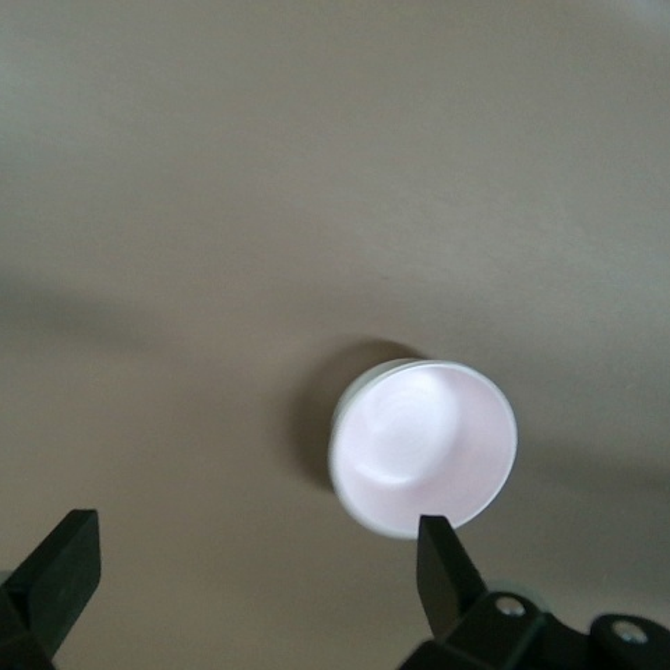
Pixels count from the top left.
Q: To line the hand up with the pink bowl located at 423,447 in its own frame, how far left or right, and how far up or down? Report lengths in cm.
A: Right 9.6 centimeters and down 2.4 centimeters.
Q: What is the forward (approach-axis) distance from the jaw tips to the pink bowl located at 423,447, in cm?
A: 19.0 centimeters.
